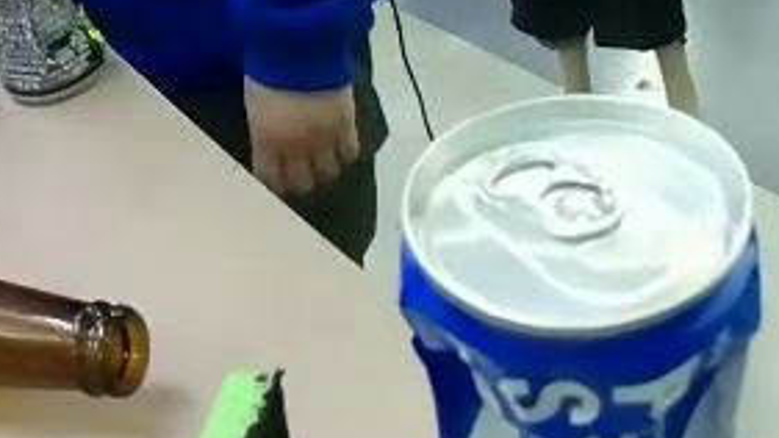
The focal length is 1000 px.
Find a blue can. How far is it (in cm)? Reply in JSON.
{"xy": [583, 408], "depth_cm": 14.0}
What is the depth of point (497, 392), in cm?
14.4
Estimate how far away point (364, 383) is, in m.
0.281
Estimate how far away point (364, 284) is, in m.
0.317
